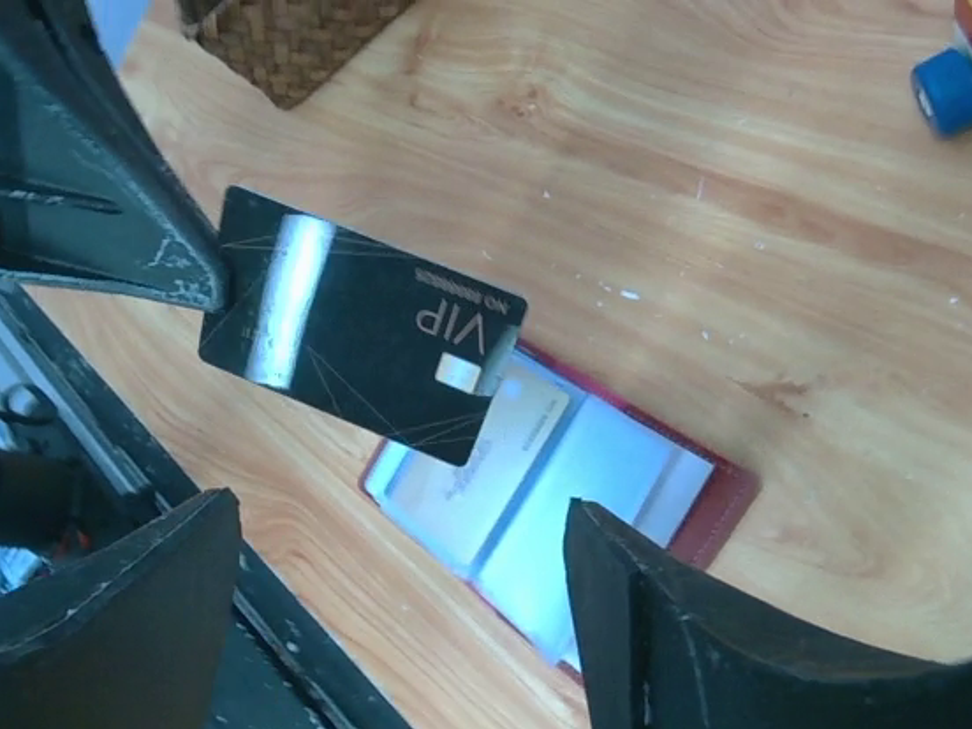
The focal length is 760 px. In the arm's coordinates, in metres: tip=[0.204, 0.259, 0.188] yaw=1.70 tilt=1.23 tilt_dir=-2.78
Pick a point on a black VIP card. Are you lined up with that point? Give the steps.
Black VIP card: pixel (361, 330)
Where the gripper would land, going straight down: (668, 573)
Gap right in the picture ~ -0.031 m
Gap up in the picture ~ 0.054 m
Picture right, in the arm's axes = (cos(yaw), sin(yaw)) = (cos(1.70), sin(1.70)) = (-0.129, 0.992)
Picture up, in the arm's axes = (-sin(yaw), cos(yaw)) = (-0.992, -0.129)
Move = gap right * picture right + gap up * picture up = -0.031 * (-0.129, 0.992) + 0.054 * (-0.992, -0.129) = (-0.050, -0.038) m
Goal = tip + move = (0.204, 0.259) + (-0.050, -0.038) = (0.154, 0.221) m
Length of the move = sqrt((-0.050)**2 + (-0.038)**2) = 0.063 m
Lined up (within 0.02 m)? 0.063 >= 0.02, so no
